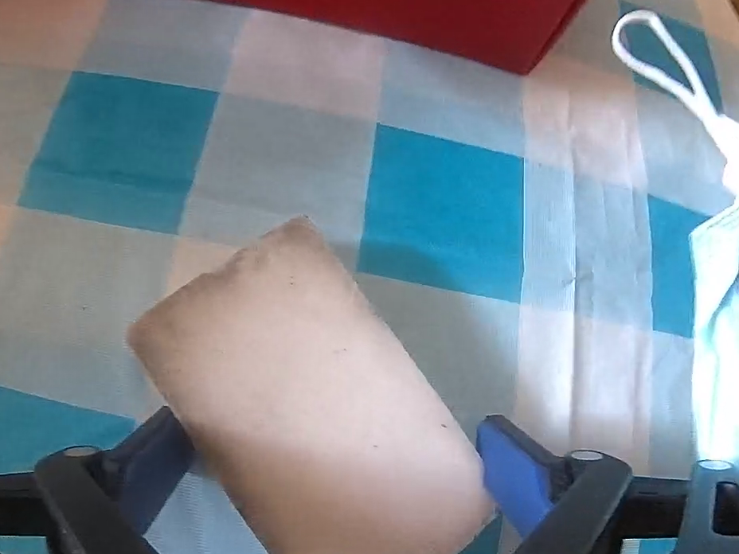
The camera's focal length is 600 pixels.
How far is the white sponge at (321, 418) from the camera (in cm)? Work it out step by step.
Real span ≈ 5.5 cm
Opposite edges: (224, 489), (409, 356)
Apparent span = √((409 - 224)² + (489 - 356)²) = 228 px
Distance = focal length · real span / apparent span = 600 · 5.5 / 228 = 14.5 cm
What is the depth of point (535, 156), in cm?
20.6
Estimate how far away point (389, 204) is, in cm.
19.0
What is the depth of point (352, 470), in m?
0.136
